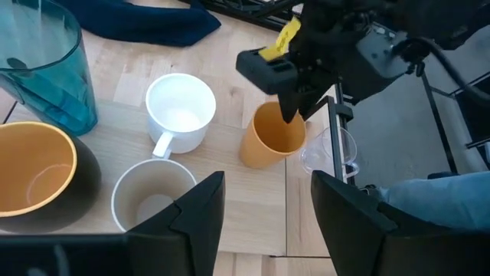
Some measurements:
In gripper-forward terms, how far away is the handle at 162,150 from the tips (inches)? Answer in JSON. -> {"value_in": 6.7}
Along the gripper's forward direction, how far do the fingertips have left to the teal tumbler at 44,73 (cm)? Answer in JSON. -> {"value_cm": 12.3}
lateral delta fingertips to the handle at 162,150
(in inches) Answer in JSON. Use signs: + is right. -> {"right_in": -4.3}
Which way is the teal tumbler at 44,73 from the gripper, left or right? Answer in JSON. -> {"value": "left"}
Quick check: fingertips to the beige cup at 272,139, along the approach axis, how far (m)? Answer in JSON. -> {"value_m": 0.275}
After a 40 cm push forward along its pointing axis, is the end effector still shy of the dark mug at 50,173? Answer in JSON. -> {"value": false}
